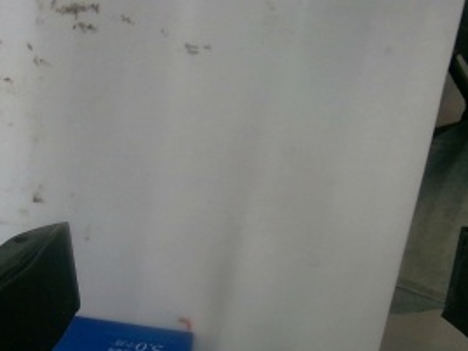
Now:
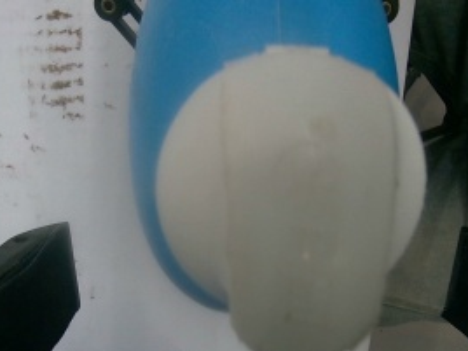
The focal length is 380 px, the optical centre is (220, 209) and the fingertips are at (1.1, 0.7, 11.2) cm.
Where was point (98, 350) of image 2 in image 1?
[89, 298]
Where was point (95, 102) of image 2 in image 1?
[111, 13]
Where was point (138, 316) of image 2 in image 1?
[136, 265]
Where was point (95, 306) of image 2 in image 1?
[89, 248]
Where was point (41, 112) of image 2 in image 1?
[48, 19]
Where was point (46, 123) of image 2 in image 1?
[53, 32]
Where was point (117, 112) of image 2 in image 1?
[135, 28]
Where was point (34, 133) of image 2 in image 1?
[38, 43]
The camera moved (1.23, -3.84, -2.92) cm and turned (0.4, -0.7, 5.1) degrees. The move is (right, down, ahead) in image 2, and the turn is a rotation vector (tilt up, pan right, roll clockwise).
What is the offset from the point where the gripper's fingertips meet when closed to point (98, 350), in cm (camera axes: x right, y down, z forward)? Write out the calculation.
Same point in image 1: (89, 298)
Lens distortion: small
Without the rotation = (89, 298) rotated by (-0.4, 0.7, -5.1) degrees = (102, 312)
Parallax in y = 312 - 350 = -38 px
Pixels from centre = 312 - 209 = 103 px
Depth = (focal length * move down - pixels from centre * move ahead) / parallax = (380 * (-3.84) - 103 * (-2.92)) / (-38) = (-1459.2 - (-300.76)) / (-38) = -1158.44 / (-38) = 30.5 cm
Right of the camera = (x - centre x) * depth / focal length = (98 - 220) * 30.5 / 380 = -9.8 cm
Down from the camera = (y - centre y) * depth / focal length = (350 - 209) * 30.5 / 380 = 11.3 cm
Offset = (right, down, depth) - fingertips = (-9.8, 11.3, 30.5) - (1.1, 0.7, 11.2) = (-10.9, 10.6, 19.3) cm
Would the fingertips close on that exact spot? no
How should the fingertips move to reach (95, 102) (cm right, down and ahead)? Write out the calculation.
Same point in image 1: (111, 13)
Lens distortion: small
Without the rotation = (111, 13) rotated by (-0.4, 0.7, -5.1) degrees = (100, 27)
Parallax in y = 27 - 102 = -75 px
Pixels from centre = 27 - 209 = -182 px
Depth = (focal length * move down - pixels from centre * move ahead) / parallax = (380 * (-3.84) - (-182) * (-2.92)) / (-75) = (-1459.2 - 531.44) / (-75) = -1990.64 / (-75) = 26.5 cm
Right of the camera = (x - centre x) * depth / focal length = (95 - 220) * 26.5 / 380 = -8.7 cm
Down from the camera = (y - centre y) * depth / focal length = (102 - 209) * 26.5 / 380 = -7.5 cm
Offset = (right, down, depth) - fingertips = (-8.7, -7.5, 26.5) - (1.1, 0.7, 11.2) = (-9.8, -8.2, 15.3) cm
Would the fingertips close on that exact spot? no
